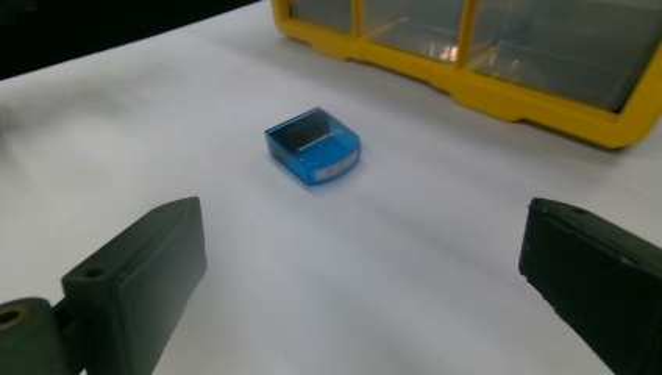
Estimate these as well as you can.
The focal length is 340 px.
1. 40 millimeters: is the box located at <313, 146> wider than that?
Yes.
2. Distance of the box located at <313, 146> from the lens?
About 238 millimeters from the camera.
